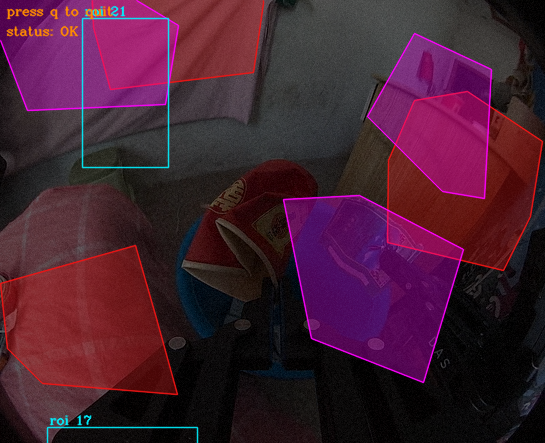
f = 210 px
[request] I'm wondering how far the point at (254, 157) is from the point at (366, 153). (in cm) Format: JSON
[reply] {"answer_cm": 86.8}
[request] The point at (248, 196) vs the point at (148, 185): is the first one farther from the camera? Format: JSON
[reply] {"answer": false}
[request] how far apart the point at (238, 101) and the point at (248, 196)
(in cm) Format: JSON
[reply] {"answer_cm": 96.4}
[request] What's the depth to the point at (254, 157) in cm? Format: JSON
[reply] {"answer_cm": 125.4}
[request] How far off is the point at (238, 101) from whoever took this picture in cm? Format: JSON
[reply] {"answer_cm": 85.4}
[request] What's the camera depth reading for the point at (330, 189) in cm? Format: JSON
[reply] {"answer_cm": 132.5}
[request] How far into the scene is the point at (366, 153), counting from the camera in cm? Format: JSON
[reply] {"answer_cm": 50.8}
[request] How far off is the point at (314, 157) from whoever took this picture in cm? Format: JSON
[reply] {"answer_cm": 154.4}
